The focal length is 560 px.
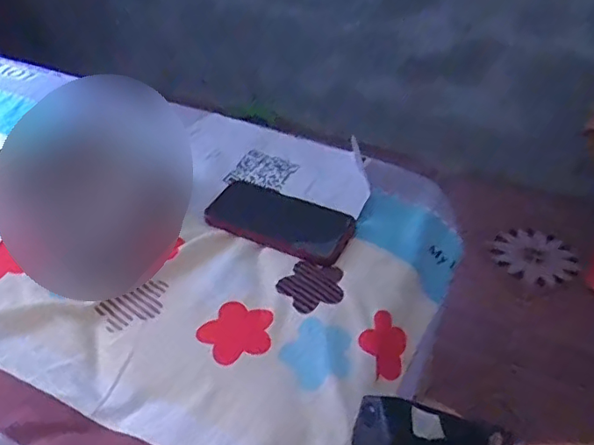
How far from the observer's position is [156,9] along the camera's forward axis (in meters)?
1.47

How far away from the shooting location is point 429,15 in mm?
1073

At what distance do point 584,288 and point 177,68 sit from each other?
44.85 inches

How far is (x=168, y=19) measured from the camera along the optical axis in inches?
58.17

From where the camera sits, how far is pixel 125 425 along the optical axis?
452mm

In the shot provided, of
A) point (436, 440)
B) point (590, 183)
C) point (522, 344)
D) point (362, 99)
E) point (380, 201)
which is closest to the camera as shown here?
point (436, 440)

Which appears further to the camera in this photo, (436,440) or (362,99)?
(362,99)

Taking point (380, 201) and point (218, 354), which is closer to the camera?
point (218, 354)

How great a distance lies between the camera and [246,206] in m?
0.63

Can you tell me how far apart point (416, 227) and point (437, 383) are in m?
0.50

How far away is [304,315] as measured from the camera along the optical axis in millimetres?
532

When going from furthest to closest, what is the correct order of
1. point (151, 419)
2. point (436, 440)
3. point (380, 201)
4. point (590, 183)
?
point (590, 183), point (380, 201), point (151, 419), point (436, 440)

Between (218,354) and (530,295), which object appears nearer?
(218,354)

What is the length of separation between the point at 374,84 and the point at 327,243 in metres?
0.88

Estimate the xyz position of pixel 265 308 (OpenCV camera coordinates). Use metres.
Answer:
(-0.031, 0.083, 0.537)

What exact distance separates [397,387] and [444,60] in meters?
0.83

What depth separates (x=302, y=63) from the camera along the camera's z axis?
1.43 metres

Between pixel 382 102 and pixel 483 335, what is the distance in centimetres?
64.7

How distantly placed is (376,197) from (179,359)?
0.29 metres

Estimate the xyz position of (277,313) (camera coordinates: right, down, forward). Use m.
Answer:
(-0.019, 0.087, 0.532)

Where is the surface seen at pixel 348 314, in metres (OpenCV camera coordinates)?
(0.049, 0.087, 0.533)

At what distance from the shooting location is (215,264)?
0.58 metres

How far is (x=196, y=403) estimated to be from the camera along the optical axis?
0.47m
